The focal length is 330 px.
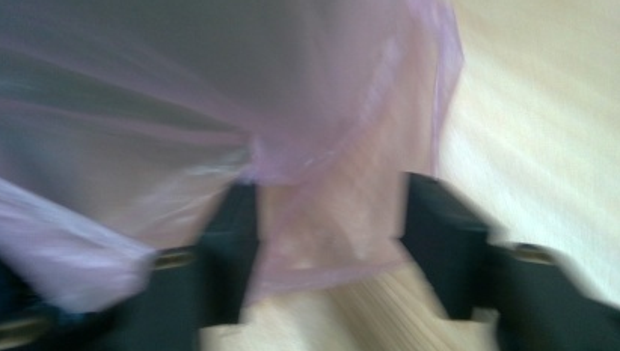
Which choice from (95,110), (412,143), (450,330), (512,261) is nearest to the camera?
(512,261)

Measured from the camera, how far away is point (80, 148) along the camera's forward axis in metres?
0.185

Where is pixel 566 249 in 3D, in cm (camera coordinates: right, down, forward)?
(9.4, 2.7, 12.1)

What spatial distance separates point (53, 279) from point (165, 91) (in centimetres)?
11.3

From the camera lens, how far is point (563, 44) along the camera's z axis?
0.154 metres

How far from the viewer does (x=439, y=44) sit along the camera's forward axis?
170 millimetres

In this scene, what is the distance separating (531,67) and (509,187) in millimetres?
63

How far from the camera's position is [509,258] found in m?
0.063

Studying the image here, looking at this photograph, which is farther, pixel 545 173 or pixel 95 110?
pixel 95 110

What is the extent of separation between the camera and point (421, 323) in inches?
4.76

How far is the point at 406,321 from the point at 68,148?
199 mm

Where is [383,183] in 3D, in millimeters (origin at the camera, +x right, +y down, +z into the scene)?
(33, 3, 146)

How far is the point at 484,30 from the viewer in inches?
6.58

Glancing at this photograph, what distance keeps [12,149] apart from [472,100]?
0.815 ft

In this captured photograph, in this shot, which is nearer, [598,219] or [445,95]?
[598,219]

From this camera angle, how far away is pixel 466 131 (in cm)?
14.7

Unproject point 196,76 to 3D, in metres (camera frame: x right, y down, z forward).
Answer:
(-0.065, -0.057, 0.186)

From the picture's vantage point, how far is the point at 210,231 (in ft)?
0.229

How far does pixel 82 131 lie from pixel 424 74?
7.58 inches

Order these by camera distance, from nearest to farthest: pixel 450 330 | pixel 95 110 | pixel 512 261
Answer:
1. pixel 512 261
2. pixel 450 330
3. pixel 95 110

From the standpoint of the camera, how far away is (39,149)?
186 millimetres

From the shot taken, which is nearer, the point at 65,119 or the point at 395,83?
the point at 395,83

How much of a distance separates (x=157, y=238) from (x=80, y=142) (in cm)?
8.0
